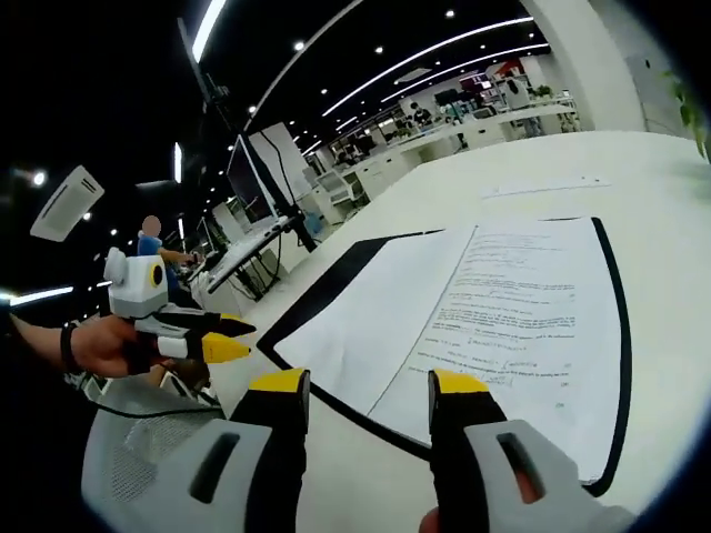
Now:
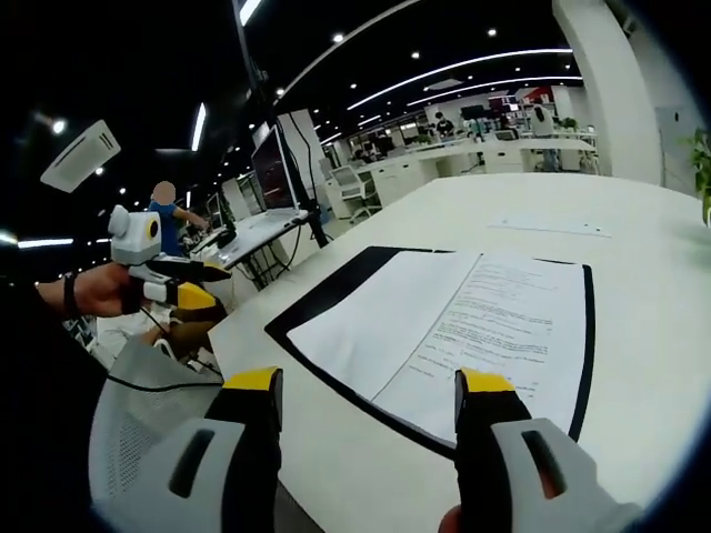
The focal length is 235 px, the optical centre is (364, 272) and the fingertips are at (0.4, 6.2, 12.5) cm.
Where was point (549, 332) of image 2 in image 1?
[572, 298]
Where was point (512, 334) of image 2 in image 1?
[528, 309]
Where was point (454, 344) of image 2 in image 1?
[460, 333]
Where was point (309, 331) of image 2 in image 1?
[297, 341]
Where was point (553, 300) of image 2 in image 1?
[568, 261]
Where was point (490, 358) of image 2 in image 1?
[506, 342]
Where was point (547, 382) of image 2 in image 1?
[582, 361]
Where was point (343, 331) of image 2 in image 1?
[333, 336]
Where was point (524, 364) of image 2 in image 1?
[550, 343]
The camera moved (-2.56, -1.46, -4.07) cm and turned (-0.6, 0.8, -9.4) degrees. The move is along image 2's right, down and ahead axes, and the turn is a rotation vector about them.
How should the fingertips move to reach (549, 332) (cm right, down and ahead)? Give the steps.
Same point in image 1: (572, 298)
Lens distortion: significant, but it mostly cancels in the depth
Without the rotation = (572, 298) rotated by (0.6, -0.8, 9.4) degrees = (559, 328)
Parallax in x = 559 - 549 = 10 px
Pixels from centre = 559 - 364 = 195 px
Depth = (focal length · move right - pixels from centre · move ahead) / parallax = (235 · (-2.56) - 195 · (-4.07)) / 10 = (-601.6 - (-793.65)) / 10 = 192.05 / 10 = 19.2 cm
Right of the camera ≈ 20.2 cm
Down from the camera ≈ 6.6 cm
From the fingertips = (right, down, depth) - fingertips = (20.2, 6.6, 19.2) - (0.4, 6.2, 12.5) = (19.8, 0.4, 6.7) cm
Is that point where the fingertips would close? no
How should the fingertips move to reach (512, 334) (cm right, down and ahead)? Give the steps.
Same point in image 1: (528, 309)
Lens distortion: too large to triangulate
Depth ≈ 21.3 cm
Right of the camera ≈ 16.1 cm
Down from the camera ≈ 6.8 cm
From the fingertips = (right, down, depth) - fingertips = (16.1, 6.8, 21.3) - (0.4, 6.2, 12.5) = (15.7, 0.6, 8.8) cm
Is that point where the fingertips would close? no
